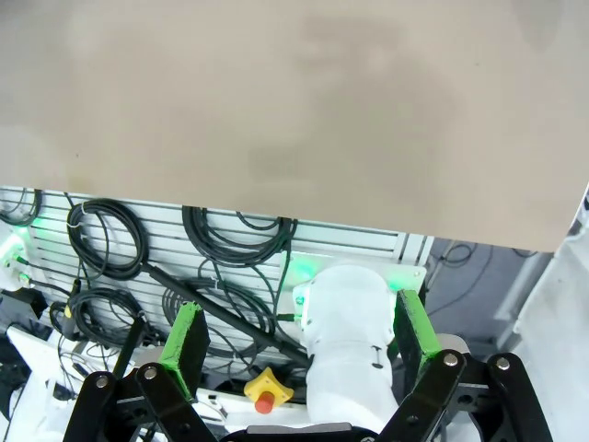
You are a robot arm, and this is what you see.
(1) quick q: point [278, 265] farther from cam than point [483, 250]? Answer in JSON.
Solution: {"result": false}
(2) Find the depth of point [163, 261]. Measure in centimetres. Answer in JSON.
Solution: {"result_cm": 58.6}
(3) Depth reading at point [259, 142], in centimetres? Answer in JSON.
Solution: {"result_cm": 30.2}
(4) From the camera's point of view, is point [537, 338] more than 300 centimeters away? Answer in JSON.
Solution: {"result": false}
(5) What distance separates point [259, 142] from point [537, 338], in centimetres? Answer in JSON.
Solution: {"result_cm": 166.2}
